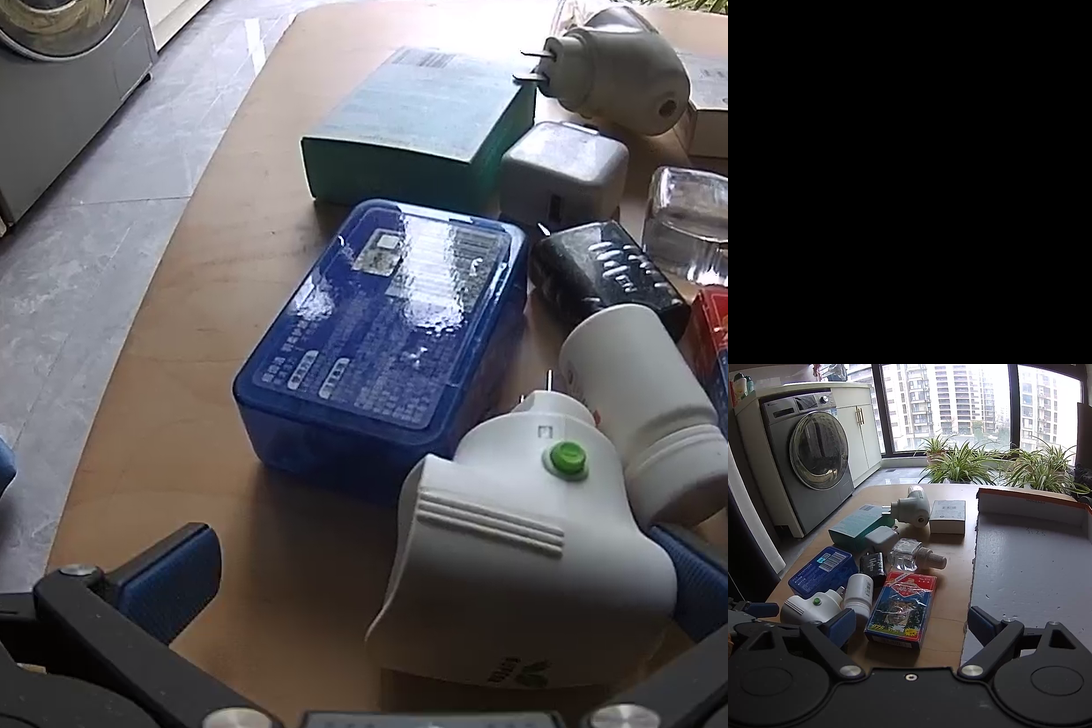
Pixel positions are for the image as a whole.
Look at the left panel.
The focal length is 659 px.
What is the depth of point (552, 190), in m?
0.227
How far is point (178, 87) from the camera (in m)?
1.177
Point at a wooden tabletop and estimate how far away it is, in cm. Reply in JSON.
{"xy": [226, 272], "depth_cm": 23.8}
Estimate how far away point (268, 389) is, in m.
0.160
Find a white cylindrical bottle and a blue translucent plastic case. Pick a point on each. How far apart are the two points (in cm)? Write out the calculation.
White cylindrical bottle: at (640, 395), depth ≈ 15.8 cm
Blue translucent plastic case: at (385, 342), depth ≈ 16.7 cm
Difference in the image plane ≈ 6.5 cm
Depth difference = 16.7 - 15.8 = 0.9 cm
Distance = sqrt(difference in the image plane^2 + depth difference^2) = sqrt(6.5^2 + 0.9^2) = 6.6 cm
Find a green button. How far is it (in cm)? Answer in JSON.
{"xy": [568, 457], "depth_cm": 12.9}
